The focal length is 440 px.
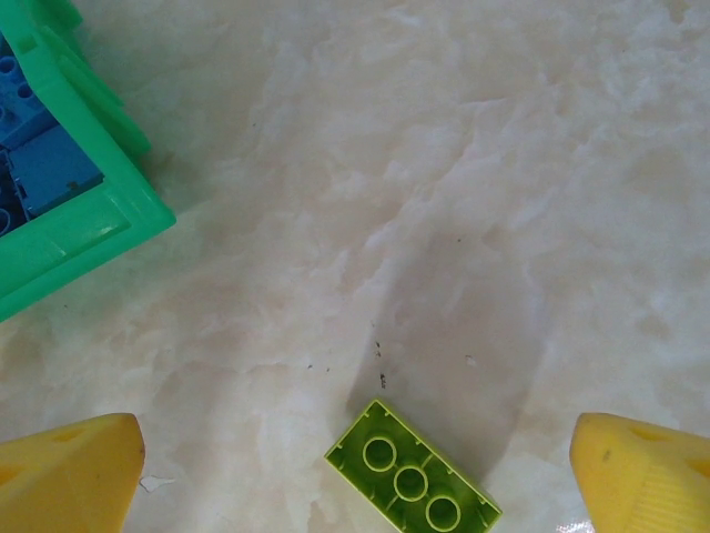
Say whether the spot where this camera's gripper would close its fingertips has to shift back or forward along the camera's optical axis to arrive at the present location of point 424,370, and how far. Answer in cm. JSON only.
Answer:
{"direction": "forward", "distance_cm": 10.2}

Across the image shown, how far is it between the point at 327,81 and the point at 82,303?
16.6 cm

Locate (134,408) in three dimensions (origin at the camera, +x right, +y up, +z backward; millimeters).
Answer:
(-103, -64, -202)

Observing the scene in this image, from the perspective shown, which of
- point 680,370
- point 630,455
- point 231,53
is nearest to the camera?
point 630,455

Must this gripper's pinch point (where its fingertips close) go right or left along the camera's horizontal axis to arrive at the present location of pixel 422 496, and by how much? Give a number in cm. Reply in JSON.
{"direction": "right", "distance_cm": 2.5}

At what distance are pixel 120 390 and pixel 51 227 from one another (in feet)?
0.266

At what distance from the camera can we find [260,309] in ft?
0.676

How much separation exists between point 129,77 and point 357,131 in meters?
0.129

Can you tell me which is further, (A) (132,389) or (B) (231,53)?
(B) (231,53)

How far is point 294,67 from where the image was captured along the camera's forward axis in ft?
0.745

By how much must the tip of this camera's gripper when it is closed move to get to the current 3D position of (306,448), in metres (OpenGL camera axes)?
(-0.022, -0.043, -0.100)

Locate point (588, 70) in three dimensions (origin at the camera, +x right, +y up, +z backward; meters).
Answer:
(0.116, 0.100, -0.214)

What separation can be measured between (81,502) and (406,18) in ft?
0.794

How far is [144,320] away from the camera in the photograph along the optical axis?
20.9 centimetres

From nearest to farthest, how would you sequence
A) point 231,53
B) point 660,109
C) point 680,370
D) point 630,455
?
point 630,455, point 680,370, point 660,109, point 231,53

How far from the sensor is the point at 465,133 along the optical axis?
21.4 cm

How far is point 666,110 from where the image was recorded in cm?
20.8

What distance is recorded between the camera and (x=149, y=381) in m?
0.204

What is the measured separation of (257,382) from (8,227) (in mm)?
132

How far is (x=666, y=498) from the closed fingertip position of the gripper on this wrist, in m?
0.054

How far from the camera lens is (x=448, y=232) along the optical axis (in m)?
0.206

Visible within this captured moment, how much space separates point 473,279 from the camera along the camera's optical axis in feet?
0.659

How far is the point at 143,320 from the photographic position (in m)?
0.210

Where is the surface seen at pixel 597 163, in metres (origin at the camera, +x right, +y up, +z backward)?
(0.115, 0.051, -0.206)

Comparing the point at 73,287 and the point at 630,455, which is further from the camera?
the point at 73,287

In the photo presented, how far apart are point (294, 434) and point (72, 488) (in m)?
0.130
